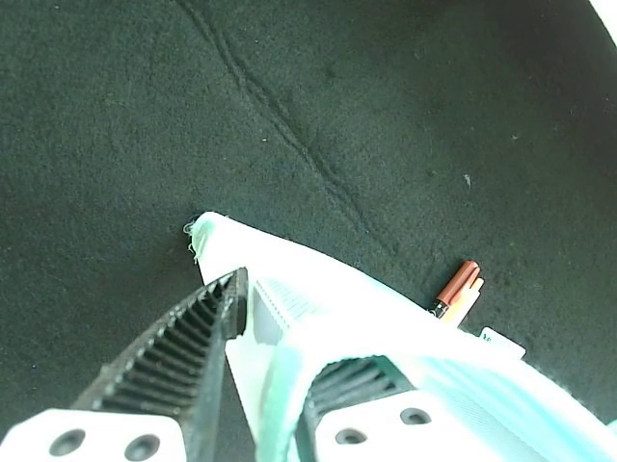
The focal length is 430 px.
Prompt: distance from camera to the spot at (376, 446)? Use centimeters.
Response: ~7.3 cm

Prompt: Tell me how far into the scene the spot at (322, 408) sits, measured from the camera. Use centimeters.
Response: ~8.5 cm

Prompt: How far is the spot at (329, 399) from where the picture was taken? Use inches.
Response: ~3.5 in

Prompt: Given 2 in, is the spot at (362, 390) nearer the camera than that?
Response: no

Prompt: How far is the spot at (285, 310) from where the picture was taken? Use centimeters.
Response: ~11.4 cm

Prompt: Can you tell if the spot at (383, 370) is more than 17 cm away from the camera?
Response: no

